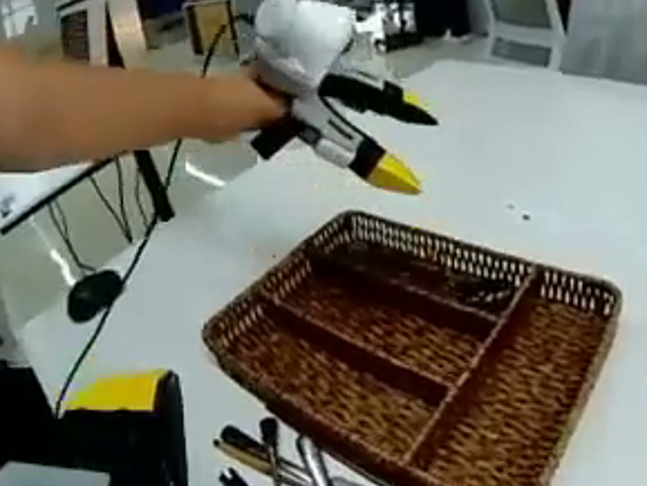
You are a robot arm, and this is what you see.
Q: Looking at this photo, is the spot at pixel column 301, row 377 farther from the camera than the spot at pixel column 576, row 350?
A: Yes.
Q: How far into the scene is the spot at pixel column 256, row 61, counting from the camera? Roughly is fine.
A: 0.37 metres.
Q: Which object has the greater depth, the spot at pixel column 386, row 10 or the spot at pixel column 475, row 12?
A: The spot at pixel column 386, row 10.
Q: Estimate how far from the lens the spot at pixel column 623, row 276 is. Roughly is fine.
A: 0.46 metres.
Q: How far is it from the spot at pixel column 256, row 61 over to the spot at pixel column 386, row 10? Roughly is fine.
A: 5.31 metres.
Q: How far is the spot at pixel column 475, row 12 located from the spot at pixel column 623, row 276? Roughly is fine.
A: 4.48 metres.
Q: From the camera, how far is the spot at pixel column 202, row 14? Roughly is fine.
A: 5.10 metres.
